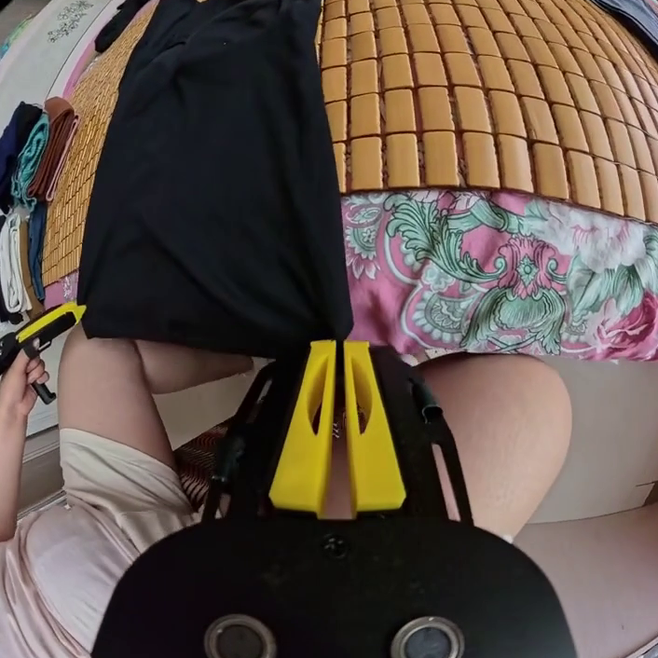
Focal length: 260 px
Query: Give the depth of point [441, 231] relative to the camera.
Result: 152 mm
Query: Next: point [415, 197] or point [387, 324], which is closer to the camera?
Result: Point [415, 197]
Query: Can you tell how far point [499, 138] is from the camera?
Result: 123 mm
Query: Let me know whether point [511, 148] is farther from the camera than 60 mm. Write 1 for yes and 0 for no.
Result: 1
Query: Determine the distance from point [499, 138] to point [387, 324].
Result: 157 mm
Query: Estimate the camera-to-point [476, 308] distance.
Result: 160 mm
